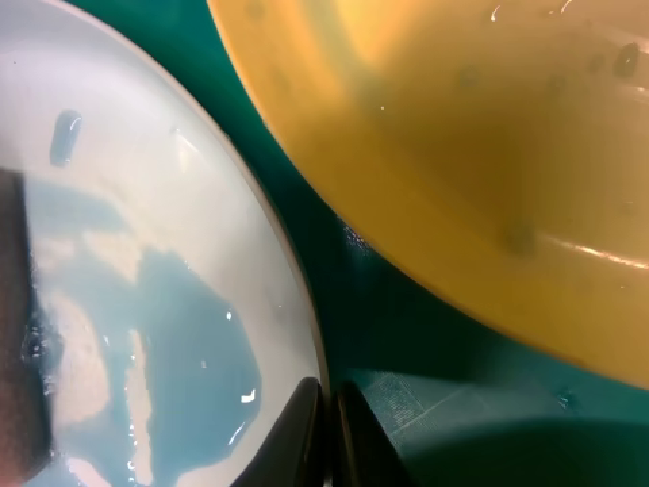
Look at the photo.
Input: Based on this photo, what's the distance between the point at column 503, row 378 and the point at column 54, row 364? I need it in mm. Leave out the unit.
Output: 124
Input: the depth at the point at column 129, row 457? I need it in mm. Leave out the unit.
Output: 129
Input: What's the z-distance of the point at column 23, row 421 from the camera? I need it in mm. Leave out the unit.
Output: 131
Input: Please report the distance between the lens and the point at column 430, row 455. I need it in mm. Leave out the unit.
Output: 106
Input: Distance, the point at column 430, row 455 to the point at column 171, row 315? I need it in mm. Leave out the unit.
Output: 73
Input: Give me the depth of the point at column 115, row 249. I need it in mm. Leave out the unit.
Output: 114
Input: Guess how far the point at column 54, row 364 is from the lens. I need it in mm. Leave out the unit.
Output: 130
